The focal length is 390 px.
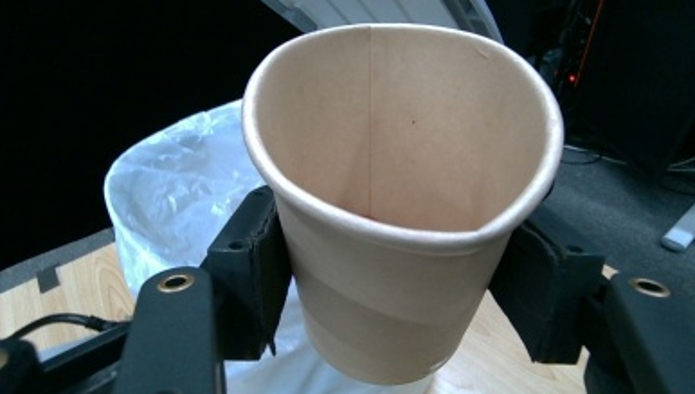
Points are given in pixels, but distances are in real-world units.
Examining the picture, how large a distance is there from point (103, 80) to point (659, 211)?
1.905 meters

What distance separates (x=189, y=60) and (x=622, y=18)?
156.1 cm

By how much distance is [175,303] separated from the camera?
0.063m

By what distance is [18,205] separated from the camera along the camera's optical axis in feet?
3.300

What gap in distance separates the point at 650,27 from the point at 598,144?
576mm

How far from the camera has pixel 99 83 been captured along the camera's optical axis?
3.341 ft

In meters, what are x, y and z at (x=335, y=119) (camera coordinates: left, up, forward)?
(0.003, 0.020, 0.103)

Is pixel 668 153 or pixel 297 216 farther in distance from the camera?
pixel 668 153

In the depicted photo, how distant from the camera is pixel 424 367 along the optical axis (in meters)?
0.092

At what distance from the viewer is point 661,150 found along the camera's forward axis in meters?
1.412

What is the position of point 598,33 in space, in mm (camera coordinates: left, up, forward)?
(-1039, 677, 1590)

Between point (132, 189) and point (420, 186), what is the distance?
0.179 meters

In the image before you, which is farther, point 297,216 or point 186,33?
point 186,33

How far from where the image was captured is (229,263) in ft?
0.236

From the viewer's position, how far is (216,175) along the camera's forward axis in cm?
27.4

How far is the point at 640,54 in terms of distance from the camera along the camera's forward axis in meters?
1.420

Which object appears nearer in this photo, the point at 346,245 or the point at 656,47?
the point at 346,245

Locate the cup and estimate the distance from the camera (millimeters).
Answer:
(398,166), 123 millimeters
